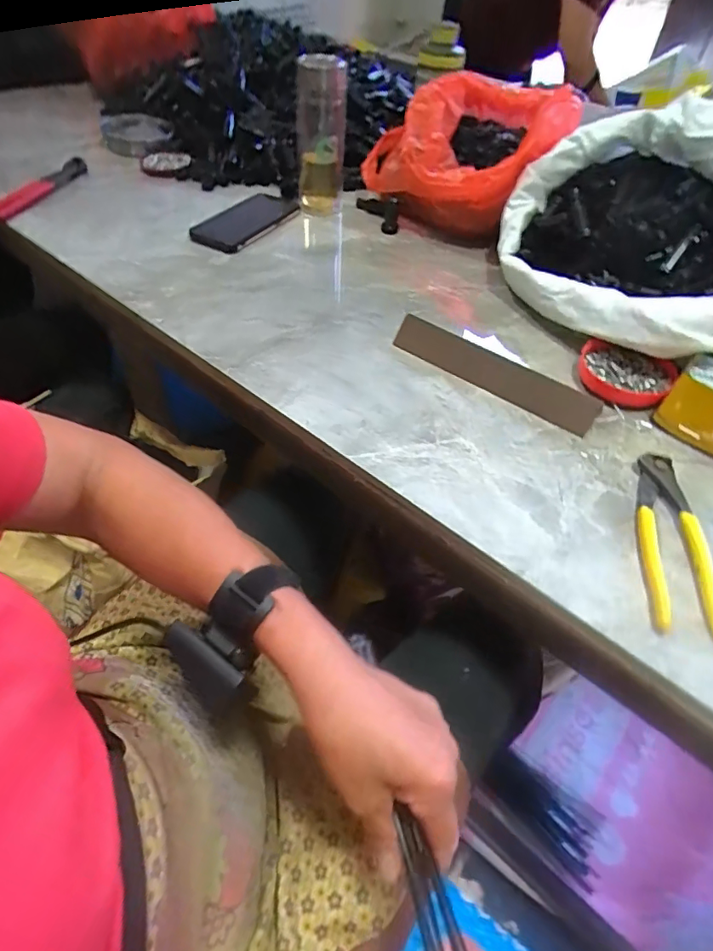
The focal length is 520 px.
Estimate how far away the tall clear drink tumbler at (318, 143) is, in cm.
72.7
